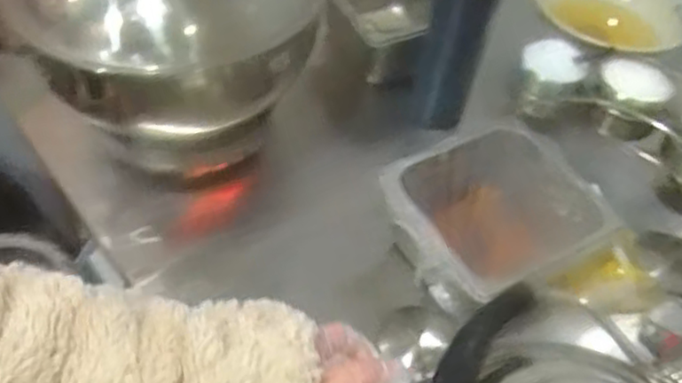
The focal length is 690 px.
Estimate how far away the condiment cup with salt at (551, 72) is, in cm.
79.6
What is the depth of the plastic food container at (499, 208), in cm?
63.7
